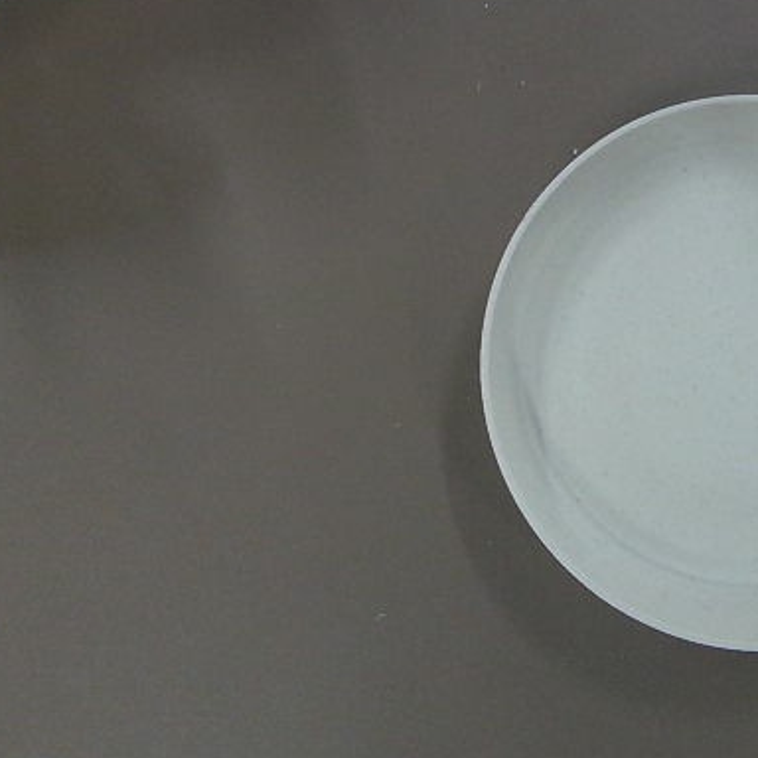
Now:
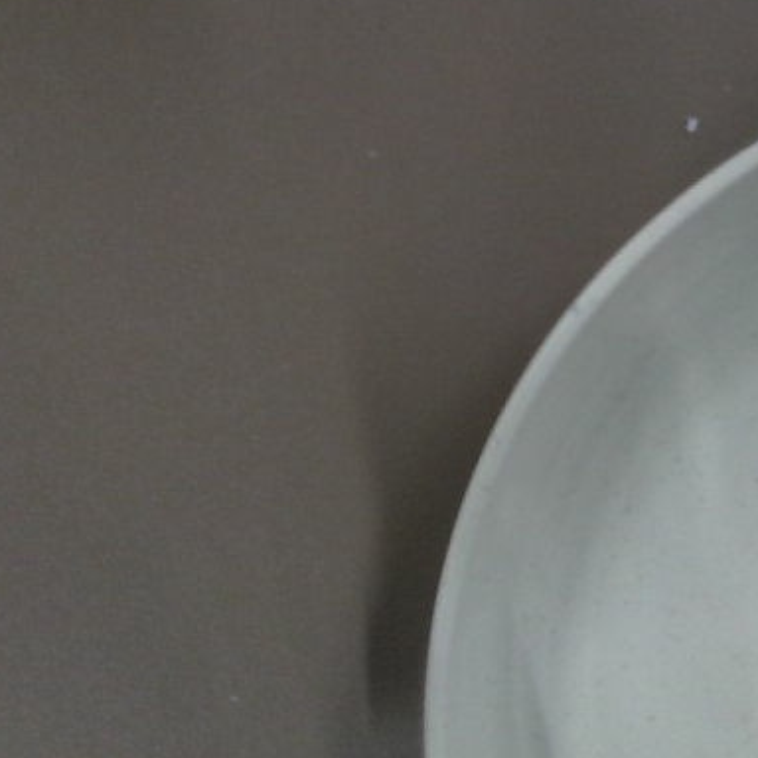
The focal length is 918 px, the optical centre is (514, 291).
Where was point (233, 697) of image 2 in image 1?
[400, 422]
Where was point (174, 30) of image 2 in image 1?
[349, 141]
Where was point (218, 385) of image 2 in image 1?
[381, 287]
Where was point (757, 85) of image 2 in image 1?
[599, 134]
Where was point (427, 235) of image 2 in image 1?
[464, 213]
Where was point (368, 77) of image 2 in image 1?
[432, 151]
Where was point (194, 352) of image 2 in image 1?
[369, 274]
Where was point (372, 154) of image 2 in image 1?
[437, 182]
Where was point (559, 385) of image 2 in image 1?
[523, 256]
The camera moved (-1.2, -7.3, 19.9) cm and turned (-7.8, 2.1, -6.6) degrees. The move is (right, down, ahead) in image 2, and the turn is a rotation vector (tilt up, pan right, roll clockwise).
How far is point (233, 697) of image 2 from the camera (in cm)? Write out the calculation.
Match in image 1: (400, 422)
Lens distortion: small
Corrected for the turn = (400, 422) rotated by (7.8, -2.1, 6.6) degrees = (360, 281)
Parallax in y = 281 - 697 = -416 px
Pixels from centre = 281 - 291 = -10 px
Depth = (focal length * move down - pixels from centre * move ahead) / parallax = (918 * (-7.3) - (-10) * 19.9) / (-416) = (-6701.4 - (-199)) / (-416) = -6502.4 / (-416) = 15.6 cm
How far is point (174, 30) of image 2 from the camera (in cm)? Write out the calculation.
Match in image 1: (349, 141)
Lens distortion: small
Corrected for the turn = (349, 141) rotated by (7.8, -2.1, 6.6) degrees = (334, -13)
Parallax in x = 334 - 174 = 160 px
Pixels from centre = 334 - 514 = -180 px
Depth = (focal length * move right - pixels from centre * move ahead) / parallax = (918 * (-1.2) - (-180) * 19.9) / 160 = (-1101.6 - (-3582)) / 160 = 2480.4 / 160 = 15.5 cm
